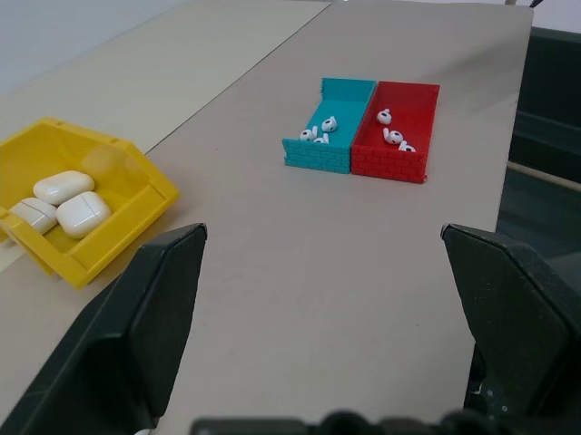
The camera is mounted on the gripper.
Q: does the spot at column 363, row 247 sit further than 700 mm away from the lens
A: no
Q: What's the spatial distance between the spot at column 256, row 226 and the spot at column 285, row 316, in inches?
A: Close to 3.8 in.
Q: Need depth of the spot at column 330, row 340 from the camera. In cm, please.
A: It's 24.2 cm away.
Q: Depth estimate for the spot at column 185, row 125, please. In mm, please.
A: That's 461 mm.
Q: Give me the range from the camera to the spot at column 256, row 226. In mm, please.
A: About 323 mm from the camera.
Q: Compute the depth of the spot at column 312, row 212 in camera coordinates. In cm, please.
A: I'd say 32.8 cm.
